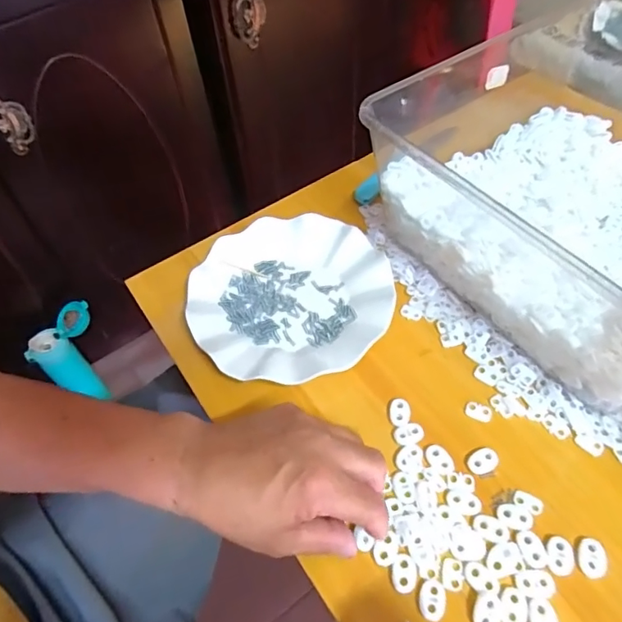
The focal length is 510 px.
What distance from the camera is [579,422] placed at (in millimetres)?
390

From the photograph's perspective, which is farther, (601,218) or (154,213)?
(154,213)

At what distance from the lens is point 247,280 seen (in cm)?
48.8

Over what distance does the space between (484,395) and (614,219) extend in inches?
9.19

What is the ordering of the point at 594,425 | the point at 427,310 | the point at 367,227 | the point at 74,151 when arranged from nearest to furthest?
the point at 594,425 → the point at 427,310 → the point at 367,227 → the point at 74,151

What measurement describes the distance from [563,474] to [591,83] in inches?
21.76

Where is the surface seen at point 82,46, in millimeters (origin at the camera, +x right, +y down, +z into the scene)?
(-300, -346, 640)

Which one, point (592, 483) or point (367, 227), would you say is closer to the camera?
point (592, 483)

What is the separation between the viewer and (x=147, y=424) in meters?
0.32

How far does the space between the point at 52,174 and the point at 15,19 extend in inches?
7.98

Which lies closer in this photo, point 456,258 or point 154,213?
point 456,258

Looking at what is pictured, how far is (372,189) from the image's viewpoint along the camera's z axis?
21.49 inches

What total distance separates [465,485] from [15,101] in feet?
2.21

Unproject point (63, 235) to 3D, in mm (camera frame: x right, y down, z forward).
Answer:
(-384, -117, 763)

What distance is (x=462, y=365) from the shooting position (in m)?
0.43

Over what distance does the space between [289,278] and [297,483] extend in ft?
0.79

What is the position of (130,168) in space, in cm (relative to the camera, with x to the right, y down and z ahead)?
(-27.0, -21.4, 73.9)

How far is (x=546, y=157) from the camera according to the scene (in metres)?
0.52

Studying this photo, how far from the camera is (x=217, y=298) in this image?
1.540 ft

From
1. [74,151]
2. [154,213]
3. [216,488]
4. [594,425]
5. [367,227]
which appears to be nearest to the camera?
[216,488]

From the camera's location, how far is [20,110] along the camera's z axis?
0.63m

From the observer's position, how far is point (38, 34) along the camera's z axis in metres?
0.59

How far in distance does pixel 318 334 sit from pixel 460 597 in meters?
0.22
